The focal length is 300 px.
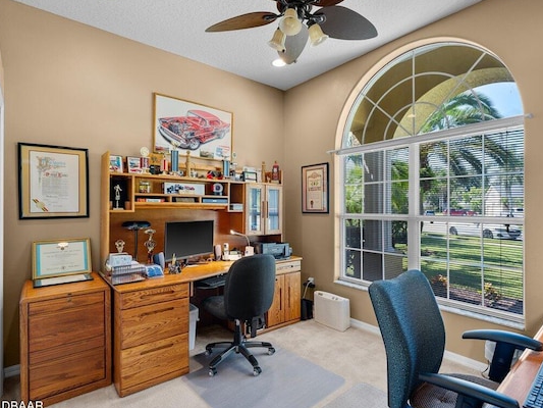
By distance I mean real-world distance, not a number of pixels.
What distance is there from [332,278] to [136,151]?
269 centimetres

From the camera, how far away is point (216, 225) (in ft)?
12.2

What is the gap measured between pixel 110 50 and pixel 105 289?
2286 mm

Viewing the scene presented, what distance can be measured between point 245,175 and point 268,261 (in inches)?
54.7

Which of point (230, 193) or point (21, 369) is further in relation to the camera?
point (230, 193)

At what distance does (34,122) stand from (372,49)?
11.1ft

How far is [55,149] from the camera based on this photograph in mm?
2752

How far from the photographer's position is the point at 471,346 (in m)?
2.53

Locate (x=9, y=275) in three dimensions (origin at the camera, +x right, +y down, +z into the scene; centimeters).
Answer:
(-215, 59, 258)

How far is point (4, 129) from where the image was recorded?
256 centimetres

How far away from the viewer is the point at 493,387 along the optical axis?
1.37m

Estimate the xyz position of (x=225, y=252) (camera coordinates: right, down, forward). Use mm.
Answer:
(-531, 571, 3553)

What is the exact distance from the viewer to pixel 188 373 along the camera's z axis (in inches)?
101

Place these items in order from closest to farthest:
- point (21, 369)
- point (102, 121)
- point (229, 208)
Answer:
1. point (21, 369)
2. point (102, 121)
3. point (229, 208)

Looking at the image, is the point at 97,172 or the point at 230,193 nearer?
the point at 97,172

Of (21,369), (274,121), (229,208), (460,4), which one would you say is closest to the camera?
(21,369)

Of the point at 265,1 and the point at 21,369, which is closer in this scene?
the point at 21,369

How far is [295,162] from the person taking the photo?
4.26 m

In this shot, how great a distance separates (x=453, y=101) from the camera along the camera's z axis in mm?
2768

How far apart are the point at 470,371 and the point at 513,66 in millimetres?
2540

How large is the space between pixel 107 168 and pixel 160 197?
1.70ft

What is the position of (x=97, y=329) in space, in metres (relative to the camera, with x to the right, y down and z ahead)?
(-1.34, 0.97, 2.38)

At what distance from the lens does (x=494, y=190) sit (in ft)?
8.19
